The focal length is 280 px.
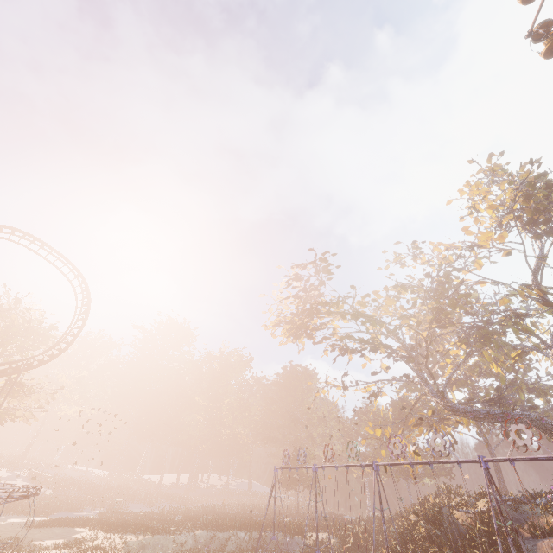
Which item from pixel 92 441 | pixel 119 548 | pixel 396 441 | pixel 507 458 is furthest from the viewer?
pixel 92 441

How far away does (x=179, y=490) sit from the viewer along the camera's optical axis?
7275 centimetres

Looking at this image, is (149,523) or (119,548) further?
(149,523)

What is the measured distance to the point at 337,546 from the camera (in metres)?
25.4

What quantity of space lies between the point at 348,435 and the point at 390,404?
16152 mm

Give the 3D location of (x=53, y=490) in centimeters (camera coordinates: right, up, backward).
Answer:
(-3287, -3147, -4069)

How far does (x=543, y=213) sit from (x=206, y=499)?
77618mm

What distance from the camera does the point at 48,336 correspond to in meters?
34.1

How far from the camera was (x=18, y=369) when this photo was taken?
949 inches

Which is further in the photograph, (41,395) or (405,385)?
(405,385)

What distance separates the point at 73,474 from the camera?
58.4 meters

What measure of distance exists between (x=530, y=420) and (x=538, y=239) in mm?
16404

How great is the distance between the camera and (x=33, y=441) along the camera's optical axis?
176 ft

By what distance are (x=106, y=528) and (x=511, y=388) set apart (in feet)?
173

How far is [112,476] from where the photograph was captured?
64.4 m

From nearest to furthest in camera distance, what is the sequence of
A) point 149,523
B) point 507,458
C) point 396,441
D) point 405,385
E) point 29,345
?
point 507,458
point 396,441
point 149,523
point 29,345
point 405,385

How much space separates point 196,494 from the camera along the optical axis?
73500 millimetres

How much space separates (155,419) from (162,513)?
31473mm

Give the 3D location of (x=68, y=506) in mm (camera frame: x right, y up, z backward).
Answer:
(-26680, -29565, -35500)

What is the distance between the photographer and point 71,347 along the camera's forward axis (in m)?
60.4

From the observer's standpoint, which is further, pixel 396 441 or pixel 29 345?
pixel 29 345

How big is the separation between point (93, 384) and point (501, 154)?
80.3m

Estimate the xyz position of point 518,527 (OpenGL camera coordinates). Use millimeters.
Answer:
(13922, -14419, -15883)
